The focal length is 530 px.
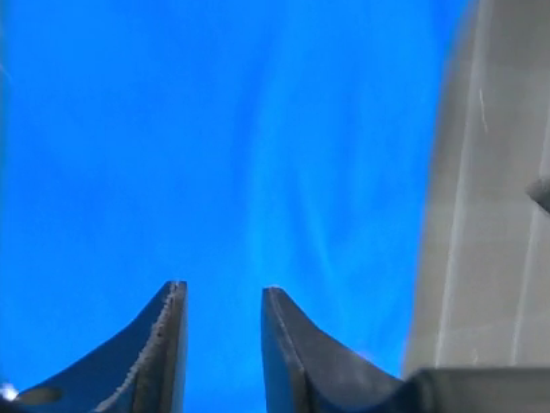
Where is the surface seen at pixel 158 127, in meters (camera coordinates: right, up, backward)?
(-0.064, 0.043, -0.286)

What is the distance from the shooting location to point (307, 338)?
0.339 ft

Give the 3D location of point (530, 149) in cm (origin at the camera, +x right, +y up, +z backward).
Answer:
(21.6, 4.7, -46.6)

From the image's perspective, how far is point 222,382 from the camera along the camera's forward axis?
1.075 feet

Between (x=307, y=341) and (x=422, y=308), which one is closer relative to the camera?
(x=307, y=341)

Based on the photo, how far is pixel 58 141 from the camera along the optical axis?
26.3 centimetres

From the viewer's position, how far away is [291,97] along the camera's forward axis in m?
0.328

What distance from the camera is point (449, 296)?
438 millimetres

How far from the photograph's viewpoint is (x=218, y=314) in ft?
1.052

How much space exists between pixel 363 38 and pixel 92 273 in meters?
0.225

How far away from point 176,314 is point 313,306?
0.807 feet

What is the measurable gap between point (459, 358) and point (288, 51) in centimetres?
29.7

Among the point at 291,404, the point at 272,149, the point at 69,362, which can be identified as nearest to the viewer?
the point at 291,404

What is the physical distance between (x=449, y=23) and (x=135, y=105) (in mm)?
242

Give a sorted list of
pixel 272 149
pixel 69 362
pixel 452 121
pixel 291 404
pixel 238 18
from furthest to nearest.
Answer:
pixel 452 121, pixel 272 149, pixel 238 18, pixel 69 362, pixel 291 404

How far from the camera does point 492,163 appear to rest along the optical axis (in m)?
0.444

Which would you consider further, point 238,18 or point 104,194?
point 238,18

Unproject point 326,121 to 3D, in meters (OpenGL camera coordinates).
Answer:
(0.032, 0.054, -0.344)

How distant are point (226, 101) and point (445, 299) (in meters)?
0.250

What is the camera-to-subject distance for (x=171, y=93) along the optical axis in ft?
0.945

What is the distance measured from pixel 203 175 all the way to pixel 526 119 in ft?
0.980

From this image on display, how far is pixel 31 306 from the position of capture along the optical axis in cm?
26.8

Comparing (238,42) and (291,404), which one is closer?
(291,404)
